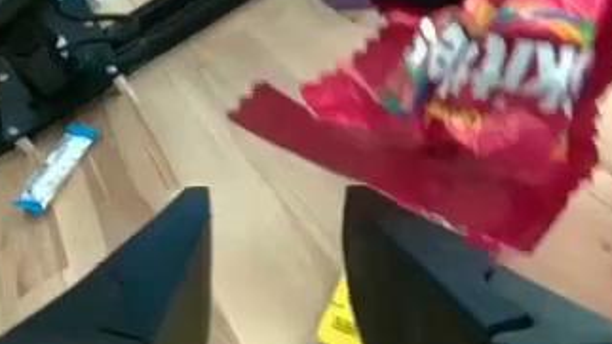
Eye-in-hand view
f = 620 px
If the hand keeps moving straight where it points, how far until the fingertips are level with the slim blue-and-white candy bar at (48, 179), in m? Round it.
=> 0.36 metres
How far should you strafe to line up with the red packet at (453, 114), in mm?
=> Right: 34 millimetres
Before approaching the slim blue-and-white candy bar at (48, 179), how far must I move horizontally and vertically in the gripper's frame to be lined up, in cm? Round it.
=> Left: 16 centimetres / down: 18 centimetres
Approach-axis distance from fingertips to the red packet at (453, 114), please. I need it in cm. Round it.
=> 2 centimetres
